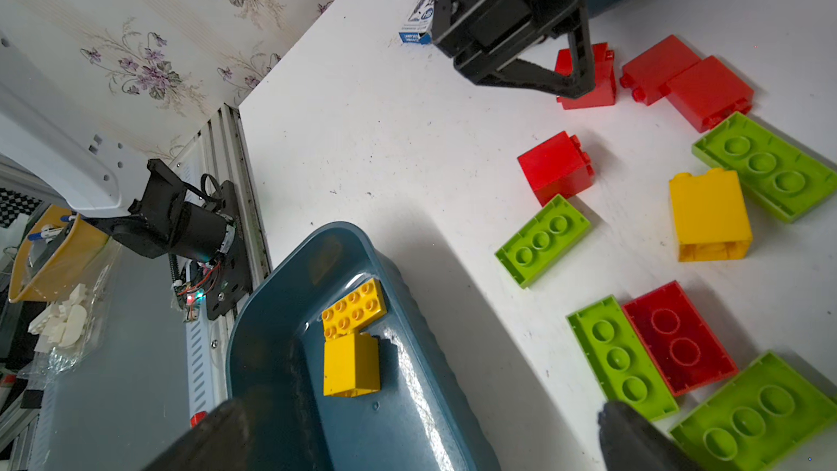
Depth reading at the green brick at <787, 180>? [millimetres]
It's 207 mm away.

Set the gripper width for the yellow brick at <352, 352>: how wide is it? [millimetres]
Best guess: 43 mm.

Whats the length of the yellow lego at <711, 219>
[millimetres]
Somewhere around 49 mm.

